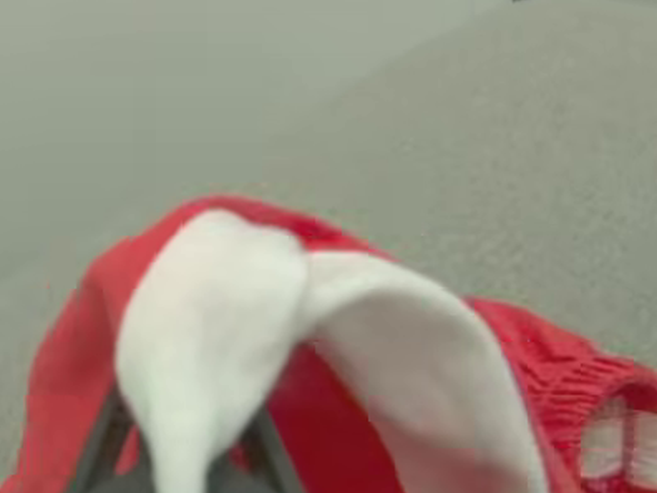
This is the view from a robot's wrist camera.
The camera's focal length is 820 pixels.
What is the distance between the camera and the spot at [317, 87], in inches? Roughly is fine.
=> 36 in
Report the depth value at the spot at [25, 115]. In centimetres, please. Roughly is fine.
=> 65 cm
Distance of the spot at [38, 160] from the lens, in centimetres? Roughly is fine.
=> 67 cm
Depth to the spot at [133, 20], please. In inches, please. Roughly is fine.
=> 28 in
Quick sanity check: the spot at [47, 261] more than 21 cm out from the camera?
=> yes
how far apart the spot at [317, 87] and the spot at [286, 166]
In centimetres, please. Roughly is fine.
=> 50 cm
